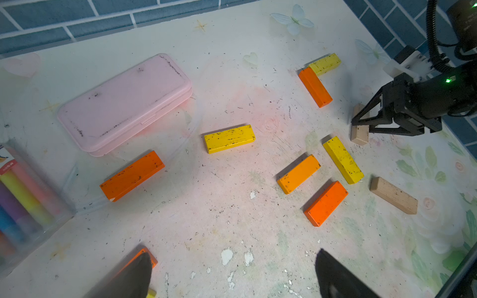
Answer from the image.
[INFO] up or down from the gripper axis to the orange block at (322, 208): down
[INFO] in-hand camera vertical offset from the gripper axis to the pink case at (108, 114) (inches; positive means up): +1.1
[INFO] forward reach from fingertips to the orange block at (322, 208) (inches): 6.3
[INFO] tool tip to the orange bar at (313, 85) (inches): 14.7
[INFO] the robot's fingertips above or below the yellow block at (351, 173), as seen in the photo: below
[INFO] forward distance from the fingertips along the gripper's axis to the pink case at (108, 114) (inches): 7.8
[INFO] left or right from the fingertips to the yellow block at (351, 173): right
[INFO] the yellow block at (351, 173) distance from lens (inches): 12.6
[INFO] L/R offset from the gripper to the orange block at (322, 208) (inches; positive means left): -6.1
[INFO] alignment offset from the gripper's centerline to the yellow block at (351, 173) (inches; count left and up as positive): [-8.9, -3.1]
